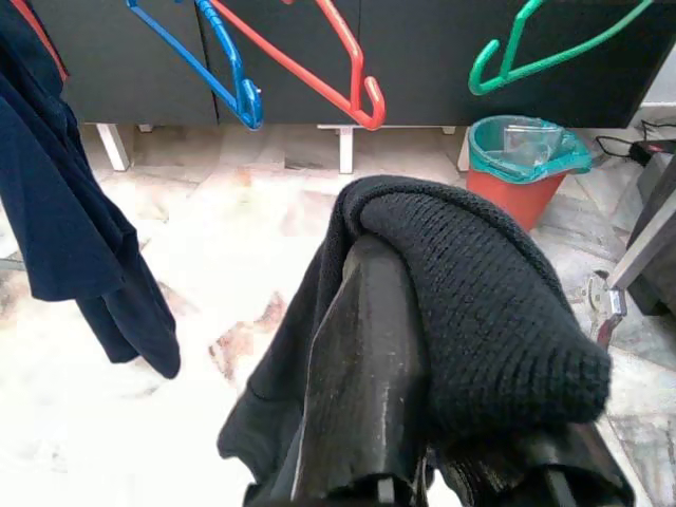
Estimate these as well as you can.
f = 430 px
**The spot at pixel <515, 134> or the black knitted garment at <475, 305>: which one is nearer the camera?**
black knitted garment at <475, 305>

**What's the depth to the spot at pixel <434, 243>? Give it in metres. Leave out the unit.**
0.065

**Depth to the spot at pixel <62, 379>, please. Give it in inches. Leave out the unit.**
33.5

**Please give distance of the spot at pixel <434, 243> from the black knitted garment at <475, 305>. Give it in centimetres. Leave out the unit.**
1.1

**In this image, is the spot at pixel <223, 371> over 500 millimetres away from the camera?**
Yes

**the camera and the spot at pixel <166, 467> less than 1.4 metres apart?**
Yes

